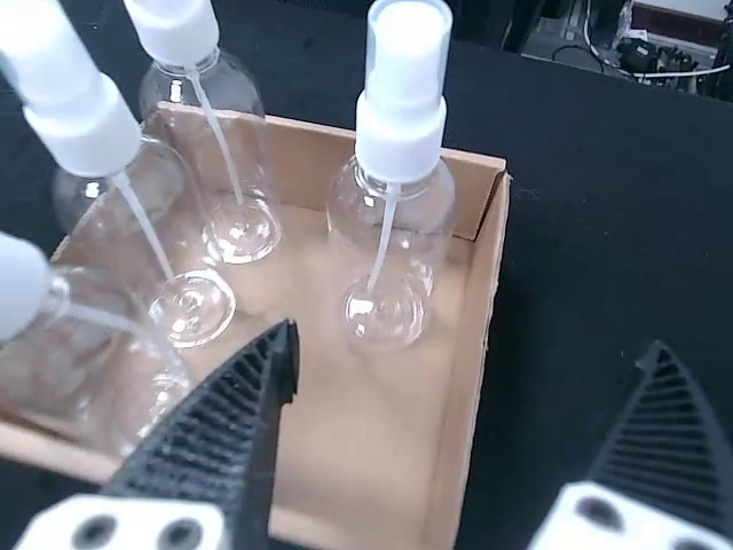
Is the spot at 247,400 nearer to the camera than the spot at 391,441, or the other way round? spot at 247,400
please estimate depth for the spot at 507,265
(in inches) 9.7
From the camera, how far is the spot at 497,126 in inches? 11.4
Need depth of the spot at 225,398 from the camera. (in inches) 4.0
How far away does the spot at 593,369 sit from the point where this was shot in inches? 8.6
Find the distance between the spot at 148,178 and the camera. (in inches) 5.8
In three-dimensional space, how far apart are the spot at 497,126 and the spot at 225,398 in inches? 9.4
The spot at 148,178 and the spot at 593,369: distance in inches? 7.3
